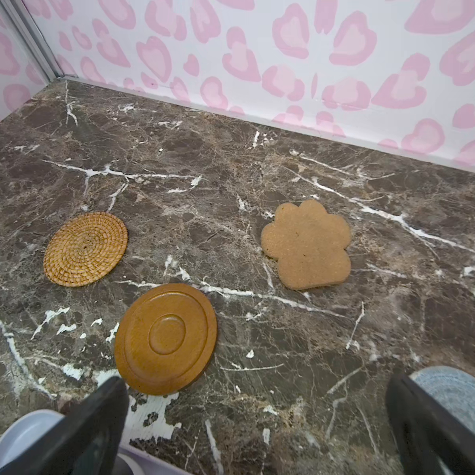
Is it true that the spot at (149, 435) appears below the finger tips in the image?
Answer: Yes
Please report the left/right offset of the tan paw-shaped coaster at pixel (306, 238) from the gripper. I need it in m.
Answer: Right by 0.071 meters
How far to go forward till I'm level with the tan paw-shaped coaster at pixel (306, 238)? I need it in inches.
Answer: 9.7 inches
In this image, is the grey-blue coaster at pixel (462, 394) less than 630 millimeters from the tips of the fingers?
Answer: Yes
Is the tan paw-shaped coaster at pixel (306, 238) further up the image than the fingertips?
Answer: Yes
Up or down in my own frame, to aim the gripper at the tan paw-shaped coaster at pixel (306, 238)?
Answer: Down
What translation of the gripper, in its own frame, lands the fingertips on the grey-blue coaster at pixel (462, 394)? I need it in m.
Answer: Right by 0.199 meters, down by 0.152 meters, forward by 0.099 meters
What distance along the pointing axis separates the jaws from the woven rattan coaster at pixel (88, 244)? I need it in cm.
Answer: 25.4 centimeters
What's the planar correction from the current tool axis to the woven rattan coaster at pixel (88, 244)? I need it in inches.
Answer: Left by 8.6 inches, down by 3.2 inches
